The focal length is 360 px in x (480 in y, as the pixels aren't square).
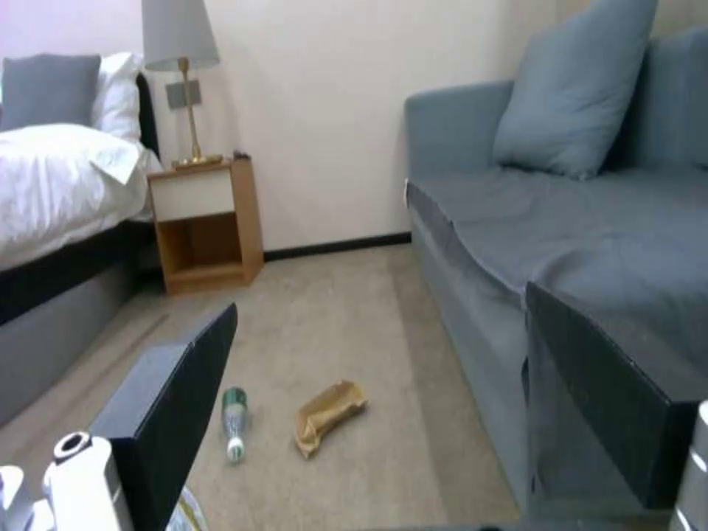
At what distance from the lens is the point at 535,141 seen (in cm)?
125.2

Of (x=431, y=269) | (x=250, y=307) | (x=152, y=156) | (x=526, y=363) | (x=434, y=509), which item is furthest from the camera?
(x=152, y=156)

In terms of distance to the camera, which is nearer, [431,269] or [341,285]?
[431,269]

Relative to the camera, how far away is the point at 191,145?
1903 millimetres

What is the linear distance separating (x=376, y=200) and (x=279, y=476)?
55.01 inches

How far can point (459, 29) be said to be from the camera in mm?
1789

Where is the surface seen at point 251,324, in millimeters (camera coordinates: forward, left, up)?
(1336, 374, -174)

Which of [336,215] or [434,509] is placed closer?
[434,509]

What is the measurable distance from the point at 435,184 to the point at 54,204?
4.073 ft

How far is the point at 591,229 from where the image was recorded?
62.3cm

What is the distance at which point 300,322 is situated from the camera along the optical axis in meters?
1.30

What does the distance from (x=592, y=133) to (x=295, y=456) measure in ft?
3.51

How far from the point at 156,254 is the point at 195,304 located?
546 mm

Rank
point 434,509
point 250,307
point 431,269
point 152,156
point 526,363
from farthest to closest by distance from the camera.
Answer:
point 152,156 > point 250,307 > point 431,269 > point 434,509 > point 526,363

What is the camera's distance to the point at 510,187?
1056mm

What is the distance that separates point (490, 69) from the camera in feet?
5.99

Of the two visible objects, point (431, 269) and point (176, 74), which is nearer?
point (431, 269)

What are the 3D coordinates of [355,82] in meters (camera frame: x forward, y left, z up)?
(1.842, -0.009, 0.683)

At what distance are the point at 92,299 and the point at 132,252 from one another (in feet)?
0.85

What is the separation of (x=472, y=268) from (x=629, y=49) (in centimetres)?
82.6

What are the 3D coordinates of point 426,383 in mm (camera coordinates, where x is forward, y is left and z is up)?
(900, -182, -227)

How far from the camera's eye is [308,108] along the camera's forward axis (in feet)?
6.13

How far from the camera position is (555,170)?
117.2 cm
